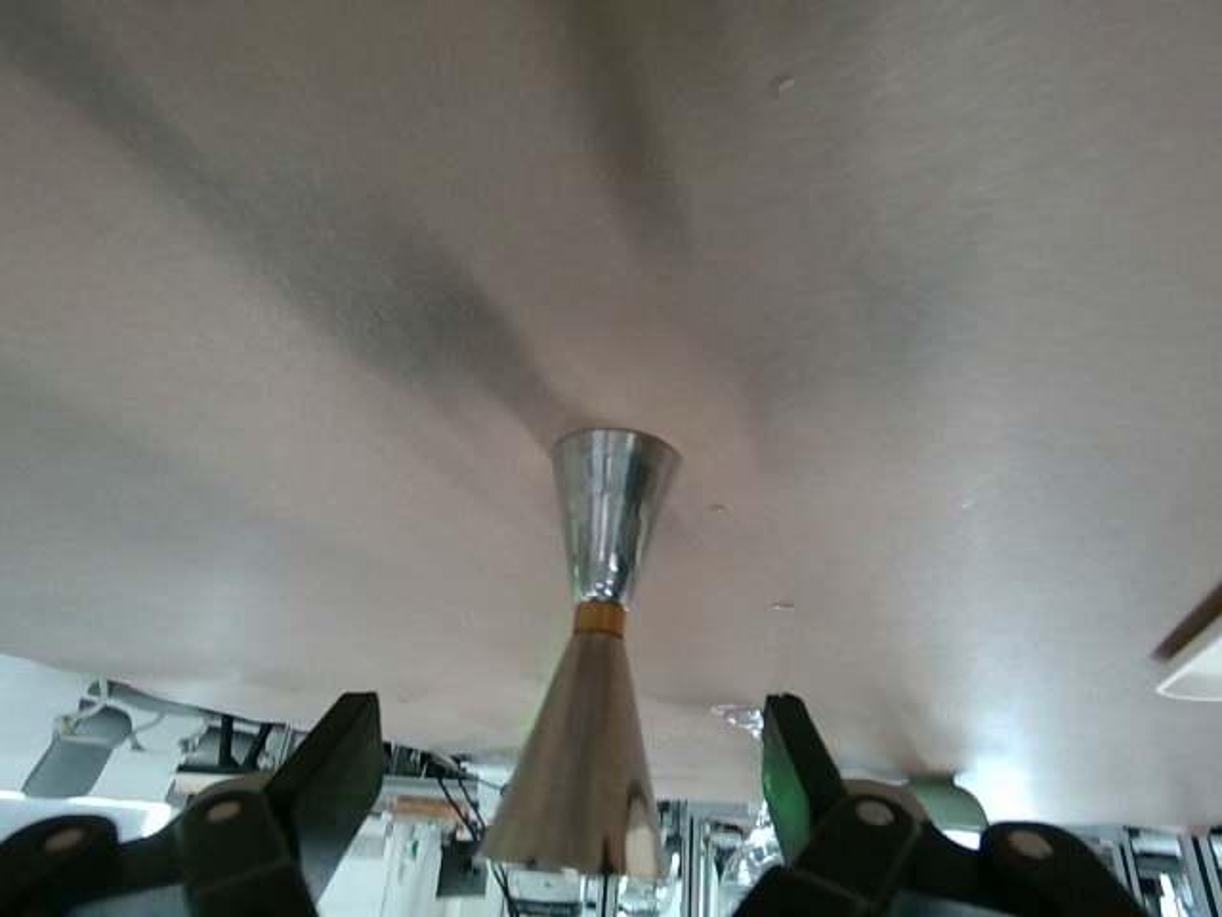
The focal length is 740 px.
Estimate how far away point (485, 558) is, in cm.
32.2
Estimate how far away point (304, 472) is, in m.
0.26
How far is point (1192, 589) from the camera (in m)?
0.29
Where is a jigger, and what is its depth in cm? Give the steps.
Position in the image: (598, 648)
Edges: (571, 870), (616, 427)
Size in pixels = √((616 − 571)² + (870 − 427)²) = 445 px
True size ≈ 11.5 cm
Depth = focal length × true size / size in pixels = 740 × 11.5 / 445 = 19.1 cm
